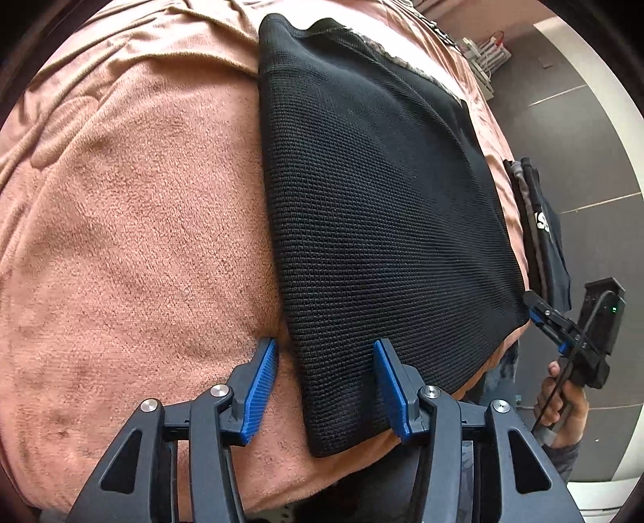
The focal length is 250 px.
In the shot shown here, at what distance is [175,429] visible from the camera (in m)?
0.060

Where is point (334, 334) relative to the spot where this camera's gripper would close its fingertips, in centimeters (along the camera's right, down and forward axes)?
(0.5, -0.9, -1.7)

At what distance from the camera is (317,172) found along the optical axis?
0.397 feet

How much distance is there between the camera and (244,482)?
0.288 feet

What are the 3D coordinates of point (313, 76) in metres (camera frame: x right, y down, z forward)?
(-0.006, -0.140, 0.128)

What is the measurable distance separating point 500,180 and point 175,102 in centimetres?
49.0

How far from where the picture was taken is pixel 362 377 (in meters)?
0.117

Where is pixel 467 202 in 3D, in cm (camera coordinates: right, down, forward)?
(14.1, -7.5, 20.4)

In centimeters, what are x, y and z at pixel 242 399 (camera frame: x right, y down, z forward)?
(-2.7, 4.0, 7.3)

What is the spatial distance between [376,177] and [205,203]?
0.330ft

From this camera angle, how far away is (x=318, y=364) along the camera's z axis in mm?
108

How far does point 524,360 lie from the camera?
1056mm

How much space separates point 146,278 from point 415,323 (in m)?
0.143

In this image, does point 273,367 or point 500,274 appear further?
point 500,274

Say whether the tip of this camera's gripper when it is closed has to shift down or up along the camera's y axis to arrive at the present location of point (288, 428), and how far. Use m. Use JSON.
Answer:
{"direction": "down", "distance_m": 0.039}

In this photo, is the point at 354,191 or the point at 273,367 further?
the point at 354,191

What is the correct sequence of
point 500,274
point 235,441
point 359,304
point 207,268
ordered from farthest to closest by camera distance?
1. point 500,274
2. point 359,304
3. point 207,268
4. point 235,441

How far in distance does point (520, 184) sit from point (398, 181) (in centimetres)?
44.1

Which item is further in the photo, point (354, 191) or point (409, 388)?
point (354, 191)

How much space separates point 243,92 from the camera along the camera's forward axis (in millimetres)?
118

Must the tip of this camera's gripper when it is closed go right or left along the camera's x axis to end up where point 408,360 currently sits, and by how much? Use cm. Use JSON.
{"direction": "right", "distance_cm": 5.0}

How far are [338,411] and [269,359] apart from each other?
1.75 inches

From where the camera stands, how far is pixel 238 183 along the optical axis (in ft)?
0.369

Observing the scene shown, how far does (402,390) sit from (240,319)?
0.073 meters

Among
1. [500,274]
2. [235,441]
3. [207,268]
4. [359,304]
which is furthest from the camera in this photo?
[500,274]

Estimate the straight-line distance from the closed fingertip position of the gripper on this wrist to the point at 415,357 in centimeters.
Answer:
5.6

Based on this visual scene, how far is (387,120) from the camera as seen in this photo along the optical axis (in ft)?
0.528
